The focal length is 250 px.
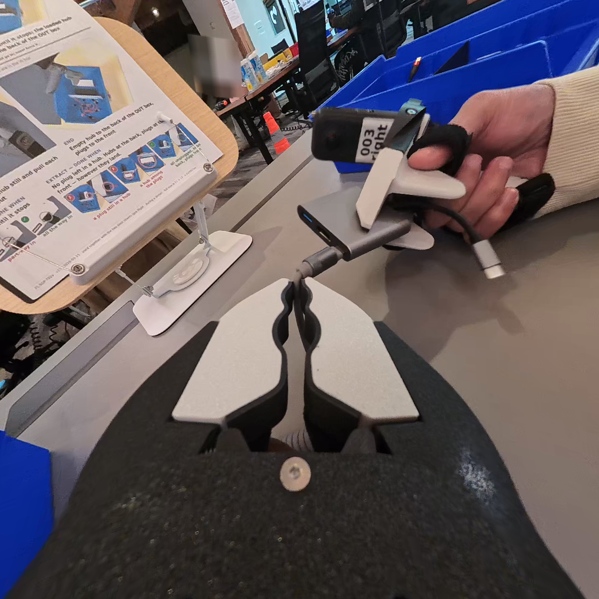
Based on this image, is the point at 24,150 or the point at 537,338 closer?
the point at 537,338

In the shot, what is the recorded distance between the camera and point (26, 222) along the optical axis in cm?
26.5

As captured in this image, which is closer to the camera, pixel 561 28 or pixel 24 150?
pixel 24 150

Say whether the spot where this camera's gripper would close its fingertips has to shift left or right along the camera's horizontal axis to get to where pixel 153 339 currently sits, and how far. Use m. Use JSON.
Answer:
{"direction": "left", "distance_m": 0.215}

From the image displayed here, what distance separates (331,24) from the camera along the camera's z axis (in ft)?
9.04

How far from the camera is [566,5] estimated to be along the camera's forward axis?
0.29 m

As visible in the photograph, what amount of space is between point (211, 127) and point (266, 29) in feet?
22.27

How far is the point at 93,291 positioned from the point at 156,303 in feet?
3.84

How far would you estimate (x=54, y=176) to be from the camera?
0.909ft

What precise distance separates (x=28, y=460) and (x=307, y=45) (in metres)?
3.15

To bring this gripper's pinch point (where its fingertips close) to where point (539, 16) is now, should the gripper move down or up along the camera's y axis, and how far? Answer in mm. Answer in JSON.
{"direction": "up", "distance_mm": 337}

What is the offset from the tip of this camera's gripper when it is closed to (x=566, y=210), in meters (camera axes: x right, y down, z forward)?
(0.224, -0.065, 0.067)

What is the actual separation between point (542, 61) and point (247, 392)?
331mm

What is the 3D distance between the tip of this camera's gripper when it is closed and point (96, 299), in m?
1.57

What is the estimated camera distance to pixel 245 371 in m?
0.07

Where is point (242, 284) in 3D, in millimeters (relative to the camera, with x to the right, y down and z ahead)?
(-82, -21, 359)

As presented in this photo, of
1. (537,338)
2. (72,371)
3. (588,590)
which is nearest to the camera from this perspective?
(588,590)

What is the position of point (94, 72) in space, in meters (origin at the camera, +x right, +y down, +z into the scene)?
(-0.246, -0.272, 0.302)

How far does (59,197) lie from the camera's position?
27.7 centimetres

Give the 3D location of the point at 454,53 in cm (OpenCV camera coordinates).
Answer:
(21.7, -34.4, 35.1)

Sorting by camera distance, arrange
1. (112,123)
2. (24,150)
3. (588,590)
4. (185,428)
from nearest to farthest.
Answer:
(185,428) < (588,590) < (24,150) < (112,123)

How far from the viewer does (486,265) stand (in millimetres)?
155

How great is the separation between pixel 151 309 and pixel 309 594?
1.536ft

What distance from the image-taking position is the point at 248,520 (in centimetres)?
4.3

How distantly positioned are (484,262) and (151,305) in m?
0.47

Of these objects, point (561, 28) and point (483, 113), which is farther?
point (561, 28)

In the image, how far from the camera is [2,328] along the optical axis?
178.8 centimetres
